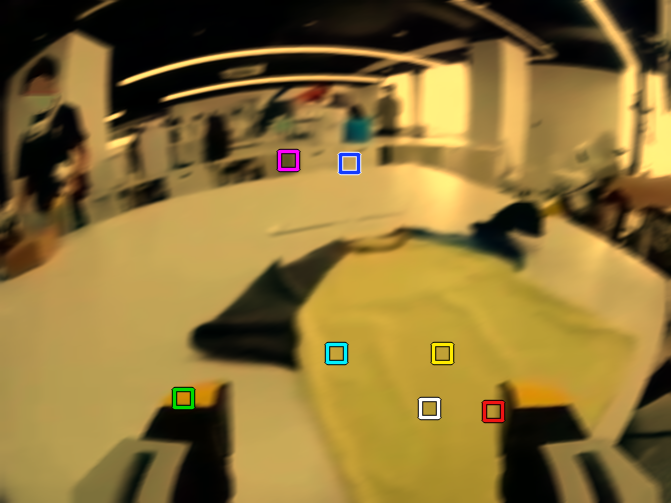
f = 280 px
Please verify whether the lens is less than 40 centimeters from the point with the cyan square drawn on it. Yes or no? Yes
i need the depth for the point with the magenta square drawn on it It's 253.4 centimeters away.
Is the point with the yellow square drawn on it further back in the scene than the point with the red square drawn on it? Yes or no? Yes
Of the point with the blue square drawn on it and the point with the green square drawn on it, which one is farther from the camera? I'd go with the point with the blue square drawn on it.
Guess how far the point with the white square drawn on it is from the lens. Roughly 18.4 centimeters from the viewpoint.
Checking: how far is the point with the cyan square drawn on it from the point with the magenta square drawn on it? approx 252.5 centimeters
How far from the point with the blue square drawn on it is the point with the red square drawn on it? Close to 251.5 centimeters.
